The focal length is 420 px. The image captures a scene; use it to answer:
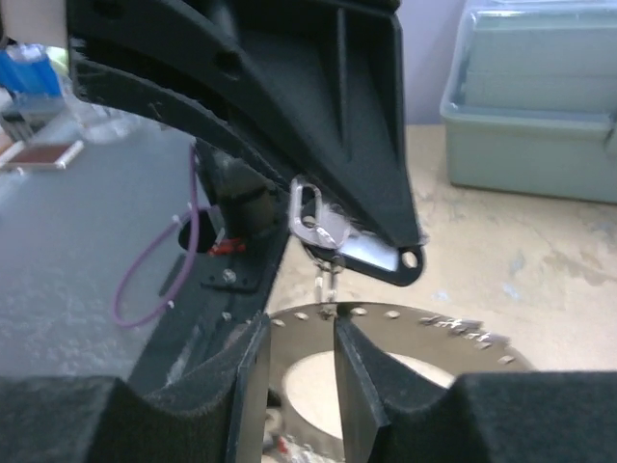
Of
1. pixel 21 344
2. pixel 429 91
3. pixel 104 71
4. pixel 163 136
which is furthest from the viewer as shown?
pixel 163 136

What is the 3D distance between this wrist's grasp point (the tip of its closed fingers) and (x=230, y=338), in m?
0.300

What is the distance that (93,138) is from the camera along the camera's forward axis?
77.8 cm

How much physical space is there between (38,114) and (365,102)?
1.223 metres

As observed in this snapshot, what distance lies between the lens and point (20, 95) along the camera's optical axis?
46.96 inches

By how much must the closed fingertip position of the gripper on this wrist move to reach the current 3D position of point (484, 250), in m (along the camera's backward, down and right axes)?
(-0.317, -0.007, 0.198)

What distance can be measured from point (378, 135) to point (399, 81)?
2.0 cm

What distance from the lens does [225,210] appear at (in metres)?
0.484

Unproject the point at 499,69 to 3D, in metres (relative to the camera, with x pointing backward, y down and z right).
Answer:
(-0.433, -0.167, 0.199)

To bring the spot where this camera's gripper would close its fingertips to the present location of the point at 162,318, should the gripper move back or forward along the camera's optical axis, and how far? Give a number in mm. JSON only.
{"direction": "forward", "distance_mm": 305}

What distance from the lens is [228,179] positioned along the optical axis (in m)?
0.427

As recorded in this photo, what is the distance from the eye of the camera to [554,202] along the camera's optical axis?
50.1cm

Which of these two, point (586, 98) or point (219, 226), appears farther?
point (219, 226)

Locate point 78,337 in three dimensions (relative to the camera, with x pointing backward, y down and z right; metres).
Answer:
(-0.453, 0.116, -0.252)

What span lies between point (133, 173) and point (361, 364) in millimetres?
672

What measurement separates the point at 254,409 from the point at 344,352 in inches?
1.00

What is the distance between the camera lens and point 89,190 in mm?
668

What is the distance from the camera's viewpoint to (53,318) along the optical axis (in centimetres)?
47.8

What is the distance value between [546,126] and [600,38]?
0.289 ft

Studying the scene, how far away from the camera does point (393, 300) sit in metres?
0.436

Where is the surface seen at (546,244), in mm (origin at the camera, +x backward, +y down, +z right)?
(-458, 14, 262)

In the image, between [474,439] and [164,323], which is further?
[164,323]

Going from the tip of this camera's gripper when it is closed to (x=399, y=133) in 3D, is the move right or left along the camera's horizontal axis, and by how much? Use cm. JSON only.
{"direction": "right", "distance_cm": 3.3}

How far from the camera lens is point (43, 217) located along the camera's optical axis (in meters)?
0.633

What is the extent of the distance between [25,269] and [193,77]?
21.61 inches

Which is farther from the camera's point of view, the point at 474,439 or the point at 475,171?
the point at 475,171

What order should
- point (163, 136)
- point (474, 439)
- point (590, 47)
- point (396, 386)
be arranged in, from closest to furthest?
point (474, 439), point (396, 386), point (590, 47), point (163, 136)
